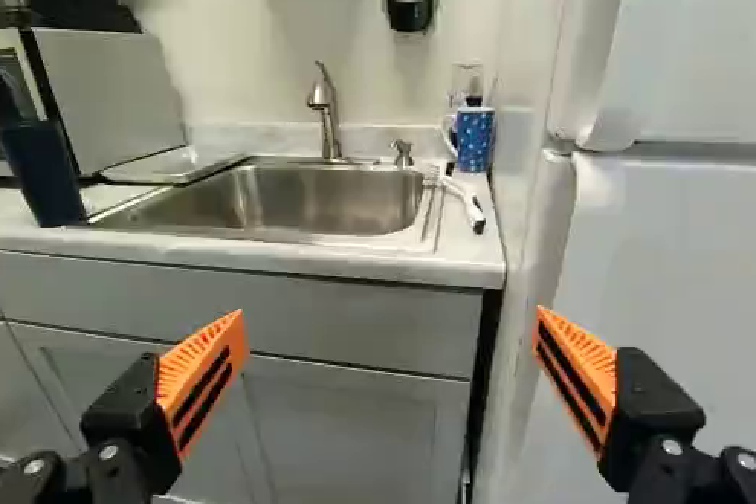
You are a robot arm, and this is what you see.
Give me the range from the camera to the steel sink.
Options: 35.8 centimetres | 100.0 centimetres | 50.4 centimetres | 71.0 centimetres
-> 100.0 centimetres
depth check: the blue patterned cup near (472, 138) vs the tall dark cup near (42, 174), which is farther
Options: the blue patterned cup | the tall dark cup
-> the blue patterned cup
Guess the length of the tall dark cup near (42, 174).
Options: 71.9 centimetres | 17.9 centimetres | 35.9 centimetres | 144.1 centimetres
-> 17.9 centimetres
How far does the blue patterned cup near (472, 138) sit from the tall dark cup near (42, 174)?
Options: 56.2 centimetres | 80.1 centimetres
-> 80.1 centimetres
